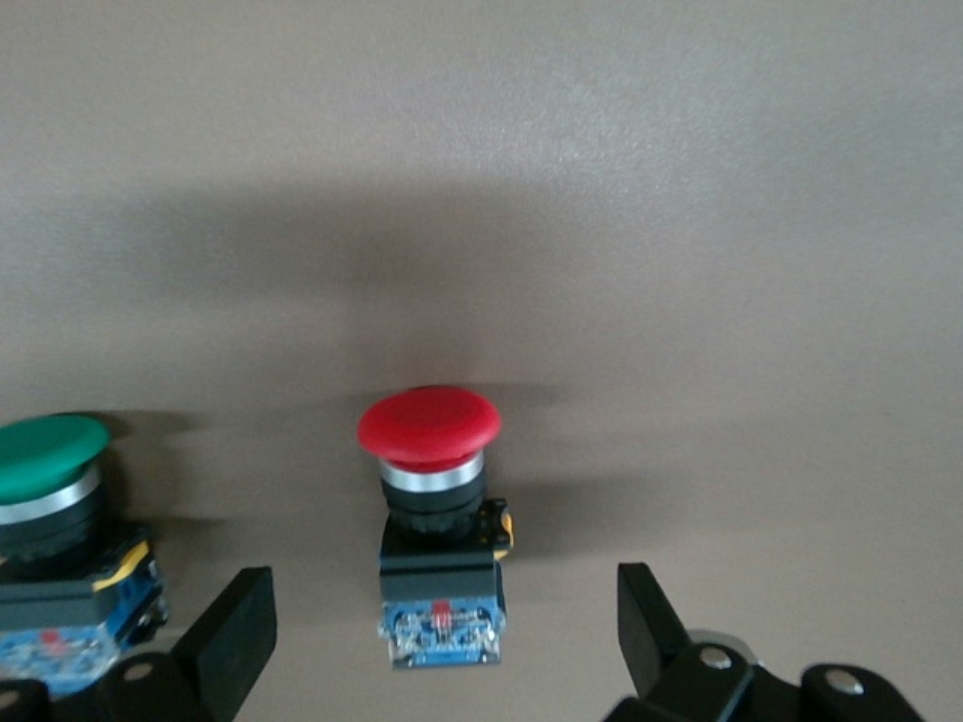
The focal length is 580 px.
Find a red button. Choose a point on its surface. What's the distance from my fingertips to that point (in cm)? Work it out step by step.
Where the fingertips would meet: pixel (446, 575), depth ≈ 16.4 cm
Red button: pixel (426, 429), depth ≈ 16.1 cm
Ahead = object depth - fingertip depth = 16.1 - 16.4 = -0.3 cm
Right of the fingertips ≈ -0.5 cm
Down from the fingertips ≈ -4.2 cm
Total distance = √(ahead² + right² + down²) = √((-0.3)² + (-0.5)² + (-4.2)²) = 4.2 cm
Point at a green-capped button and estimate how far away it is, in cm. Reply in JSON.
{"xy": [45, 450], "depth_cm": 16.4}
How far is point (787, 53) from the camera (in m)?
0.16
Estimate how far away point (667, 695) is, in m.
0.09
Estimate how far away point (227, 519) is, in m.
0.19
